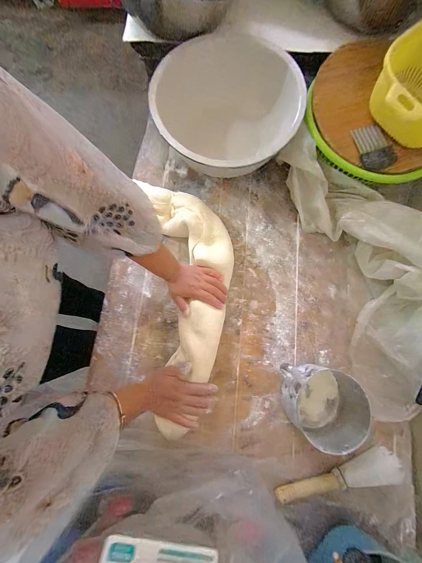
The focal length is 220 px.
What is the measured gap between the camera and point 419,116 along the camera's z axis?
16.11 inches

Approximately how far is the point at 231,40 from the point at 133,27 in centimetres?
27.9

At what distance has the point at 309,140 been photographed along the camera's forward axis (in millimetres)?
522

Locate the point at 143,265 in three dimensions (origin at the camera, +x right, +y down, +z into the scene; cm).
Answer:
(-14.3, -3.5, 46.0)

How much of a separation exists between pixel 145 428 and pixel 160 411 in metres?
0.084

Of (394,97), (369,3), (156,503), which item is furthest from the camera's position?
(369,3)

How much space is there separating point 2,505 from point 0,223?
0.910ft

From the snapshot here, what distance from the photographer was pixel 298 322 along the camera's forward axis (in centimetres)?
53.7

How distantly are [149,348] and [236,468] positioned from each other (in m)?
0.315

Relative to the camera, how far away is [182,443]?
47.1 centimetres

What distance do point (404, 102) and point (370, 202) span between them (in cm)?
18.5

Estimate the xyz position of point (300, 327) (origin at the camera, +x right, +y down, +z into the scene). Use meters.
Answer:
(0.221, 0.113, 0.533)

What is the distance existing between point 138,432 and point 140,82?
7.960 feet

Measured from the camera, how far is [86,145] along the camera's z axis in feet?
0.947

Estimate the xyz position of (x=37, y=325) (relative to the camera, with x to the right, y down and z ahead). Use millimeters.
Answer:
(-203, 52, 253)

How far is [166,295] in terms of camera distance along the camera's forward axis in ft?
1.809

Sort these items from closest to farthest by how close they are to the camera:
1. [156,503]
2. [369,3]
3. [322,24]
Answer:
[156,503] < [369,3] < [322,24]

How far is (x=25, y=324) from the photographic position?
0.236 metres

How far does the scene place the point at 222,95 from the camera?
2.271 feet

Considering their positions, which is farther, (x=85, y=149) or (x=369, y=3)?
(x=369, y=3)

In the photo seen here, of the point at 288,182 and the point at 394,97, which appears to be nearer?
the point at 394,97

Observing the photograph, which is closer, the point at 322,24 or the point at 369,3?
the point at 369,3

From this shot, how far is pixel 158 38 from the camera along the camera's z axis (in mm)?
600
